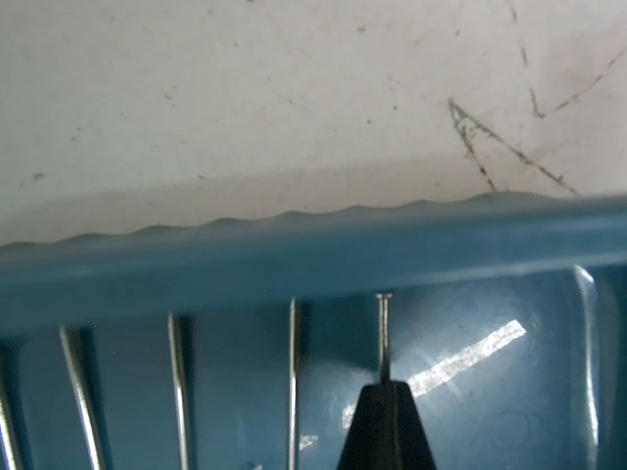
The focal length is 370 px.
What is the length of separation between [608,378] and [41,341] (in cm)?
15.9

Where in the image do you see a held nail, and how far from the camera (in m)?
(383, 336), 0.104 m

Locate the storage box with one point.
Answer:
(376,245)

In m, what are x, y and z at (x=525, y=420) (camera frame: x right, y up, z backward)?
(0.066, -0.054, -0.110)

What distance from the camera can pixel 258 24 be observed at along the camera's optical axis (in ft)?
0.292

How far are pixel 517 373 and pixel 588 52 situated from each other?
0.286ft

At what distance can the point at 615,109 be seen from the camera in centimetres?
8.3

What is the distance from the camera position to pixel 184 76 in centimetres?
9.5

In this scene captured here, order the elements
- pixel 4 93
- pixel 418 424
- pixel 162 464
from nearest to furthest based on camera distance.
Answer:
1. pixel 418 424
2. pixel 4 93
3. pixel 162 464

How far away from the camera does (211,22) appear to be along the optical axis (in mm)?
90

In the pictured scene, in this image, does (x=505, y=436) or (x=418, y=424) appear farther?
(x=505, y=436)

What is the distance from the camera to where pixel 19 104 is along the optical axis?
101mm

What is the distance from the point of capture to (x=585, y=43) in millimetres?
79

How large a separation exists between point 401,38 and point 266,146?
42 millimetres

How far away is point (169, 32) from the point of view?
0.092m

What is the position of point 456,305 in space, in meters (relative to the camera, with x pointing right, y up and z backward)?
(0.041, -0.019, -0.101)

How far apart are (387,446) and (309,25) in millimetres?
89

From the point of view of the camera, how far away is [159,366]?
0.114m
